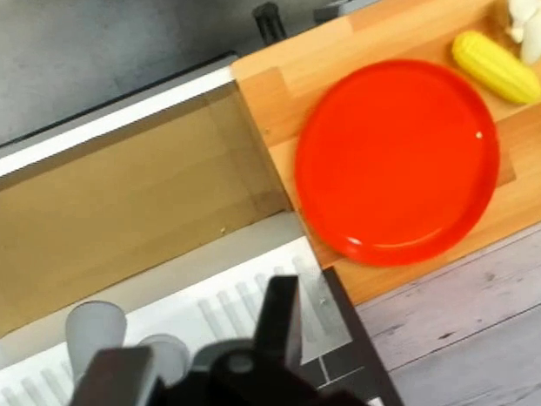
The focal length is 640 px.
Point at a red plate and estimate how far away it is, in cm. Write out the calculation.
Location: (397, 158)
Edges: (397, 60), (397, 264)
Apparent span = 264 - 60 = 204 px
Real span ≈ 17.7 cm
Distance from the camera = focal length × real span / apparent span = 640 × 17.7 / 204 = 55.5 cm
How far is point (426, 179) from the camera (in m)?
0.565
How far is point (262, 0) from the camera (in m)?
1.041
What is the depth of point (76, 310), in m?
0.401
